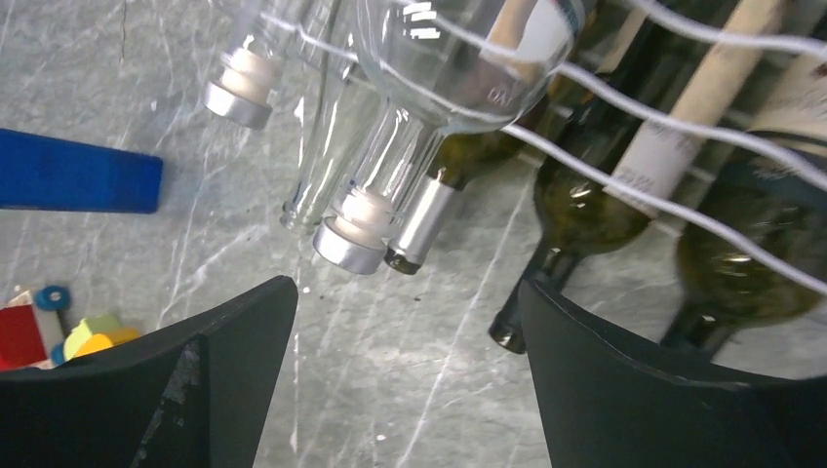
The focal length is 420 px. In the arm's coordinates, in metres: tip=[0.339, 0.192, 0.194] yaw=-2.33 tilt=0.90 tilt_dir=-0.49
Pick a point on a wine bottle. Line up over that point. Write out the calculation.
Wine bottle: at (739, 296)
Going straight down, the gripper lands at: (495, 252)
Offset right in the picture: about 0.144 m
Offset up in the picture: about -0.018 m
Picture right, in the arm's axes = (cos(yaw), sin(yaw)) = (cos(-2.33), sin(-2.33)) = (-0.688, -0.725)
Picture up, in the arm's axes = (-sin(yaw), cos(yaw)) = (0.725, -0.688)
Move = offset right * picture right + offset up * picture up = 0.144 * (-0.688, -0.725) + (-0.018) * (0.725, -0.688) = (-0.112, -0.092) m
Goal = tip + move = (0.339, 0.192) + (-0.112, -0.092) = (0.227, 0.100) m
Distance to move = sqrt((-0.112)^2 + (-0.092)^2) = 0.145 m
Lined up to begin with (within 0.02 m)? 0.145 >= 0.02, so no
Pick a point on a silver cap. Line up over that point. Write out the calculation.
Silver cap: at (357, 257)
Going straight down, the gripper lands at: (495, 252)
Offset right in the picture: about -0.033 m
Offset up in the picture: about 0.007 m
Picture right, in the arm's axes = (cos(yaw), sin(yaw)) = (cos(-2.33), sin(-2.33)) = (-0.688, -0.725)
Picture up, in the arm's axes = (-sin(yaw), cos(yaw)) = (0.725, -0.688)
Move = offset right * picture right + offset up * picture up = -0.033 * (-0.688, -0.725) + 0.007 * (0.725, -0.688) = (0.028, 0.019) m
Goal = tip + move = (0.339, 0.192) + (0.028, 0.019) = (0.367, 0.211) m
Distance to move = sqrt(0.028^2 + 0.019^2) = 0.034 m
Lined up to begin with (within 0.02 m)? 0.034 >= 0.02, so no
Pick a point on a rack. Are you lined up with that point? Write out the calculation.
Rack: at (791, 44)
Going straight down, the gripper lands at: (495, 252)
Offset right in the picture: about 0.145 m
Offset up in the picture: about 0.097 m
Picture right, in the arm's axes = (cos(yaw), sin(yaw)) = (cos(-2.33), sin(-2.33)) = (-0.688, -0.725)
Picture up, in the arm's axes = (-sin(yaw), cos(yaw)) = (0.725, -0.688)
Move = offset right * picture right + offset up * picture up = 0.145 * (-0.688, -0.725) + 0.097 * (0.725, -0.688) = (-0.029, -0.172) m
Goal = tip + move = (0.339, 0.192) + (-0.029, -0.172) = (0.310, 0.020) m
Distance to move = sqrt((-0.029)^2 + (-0.172)^2) = 0.174 m
Lined up (within 0.02 m)? 0.174 >= 0.02, so no
